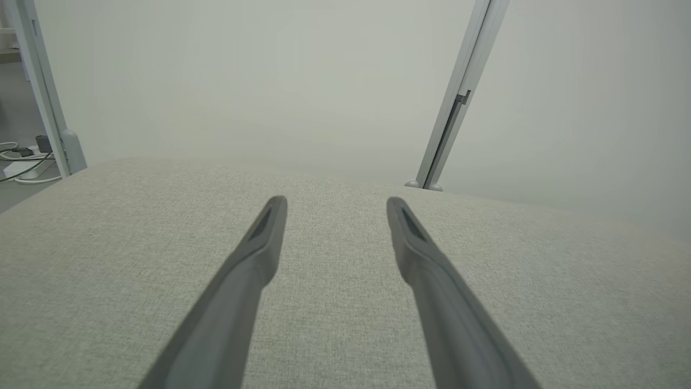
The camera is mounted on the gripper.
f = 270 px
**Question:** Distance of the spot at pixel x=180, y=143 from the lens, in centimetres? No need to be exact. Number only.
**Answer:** 72

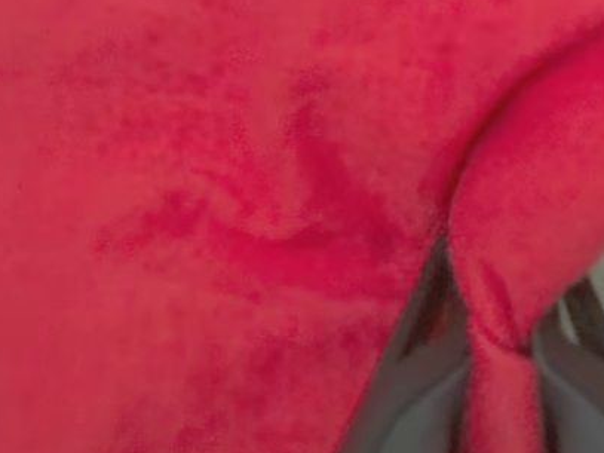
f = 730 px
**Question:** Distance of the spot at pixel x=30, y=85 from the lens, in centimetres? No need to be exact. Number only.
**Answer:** 14

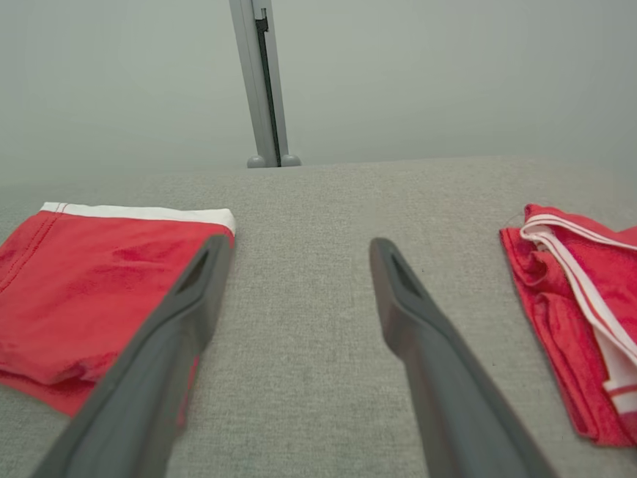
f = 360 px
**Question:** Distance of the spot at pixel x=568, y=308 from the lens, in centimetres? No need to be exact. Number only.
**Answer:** 22

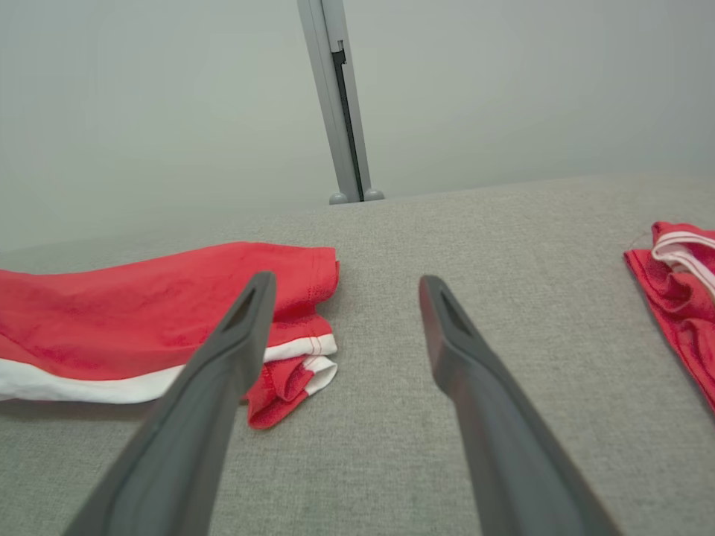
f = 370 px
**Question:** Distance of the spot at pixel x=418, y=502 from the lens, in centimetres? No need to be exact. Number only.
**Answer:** 16

